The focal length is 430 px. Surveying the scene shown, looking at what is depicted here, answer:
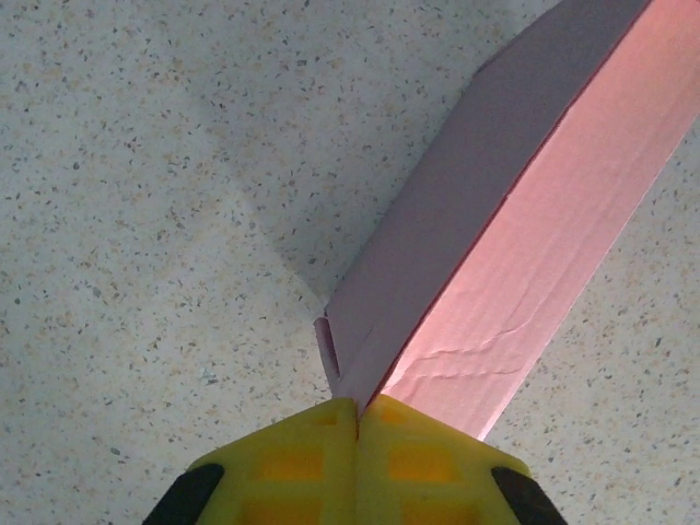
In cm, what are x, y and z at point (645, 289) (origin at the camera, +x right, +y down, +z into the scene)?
(16.4, 1.5, 23.3)

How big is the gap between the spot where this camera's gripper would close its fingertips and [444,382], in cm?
2.8

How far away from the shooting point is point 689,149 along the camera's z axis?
8.90 inches

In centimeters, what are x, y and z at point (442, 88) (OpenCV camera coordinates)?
(4.7, -8.8, 21.5)

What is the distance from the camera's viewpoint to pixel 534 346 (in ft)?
0.384

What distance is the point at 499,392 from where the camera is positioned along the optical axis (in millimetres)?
117

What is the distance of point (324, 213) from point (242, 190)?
0.140 feet

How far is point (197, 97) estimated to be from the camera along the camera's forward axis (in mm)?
208

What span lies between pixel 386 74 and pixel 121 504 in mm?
266

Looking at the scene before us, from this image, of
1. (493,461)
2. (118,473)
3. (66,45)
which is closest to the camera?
(493,461)

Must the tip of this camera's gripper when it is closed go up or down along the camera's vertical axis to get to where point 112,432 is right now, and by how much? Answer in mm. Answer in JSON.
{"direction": "down", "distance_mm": 56}

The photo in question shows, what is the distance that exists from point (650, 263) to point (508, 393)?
0.555ft

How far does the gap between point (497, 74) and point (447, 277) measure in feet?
0.371

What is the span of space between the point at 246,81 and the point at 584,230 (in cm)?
16.8

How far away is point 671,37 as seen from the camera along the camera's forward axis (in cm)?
10.3

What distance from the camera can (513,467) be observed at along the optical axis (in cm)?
6.1

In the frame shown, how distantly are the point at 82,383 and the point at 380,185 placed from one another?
185 millimetres

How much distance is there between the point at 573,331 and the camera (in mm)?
233

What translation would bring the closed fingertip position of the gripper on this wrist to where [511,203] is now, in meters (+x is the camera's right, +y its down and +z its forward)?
(0.038, -0.048, 0.010)

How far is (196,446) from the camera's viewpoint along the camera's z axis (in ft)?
0.742

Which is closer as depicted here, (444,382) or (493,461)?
(493,461)

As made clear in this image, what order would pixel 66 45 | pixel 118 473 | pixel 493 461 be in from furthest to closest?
pixel 118 473 → pixel 66 45 → pixel 493 461

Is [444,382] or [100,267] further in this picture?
[100,267]

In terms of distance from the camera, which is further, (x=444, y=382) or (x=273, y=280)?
(x=273, y=280)

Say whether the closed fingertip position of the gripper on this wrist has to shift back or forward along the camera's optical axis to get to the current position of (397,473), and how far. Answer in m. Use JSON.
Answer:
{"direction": "back", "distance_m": 0.023}

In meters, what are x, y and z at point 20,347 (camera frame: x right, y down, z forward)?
(-0.168, 0.044, 0.215)

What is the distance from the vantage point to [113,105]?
205 mm
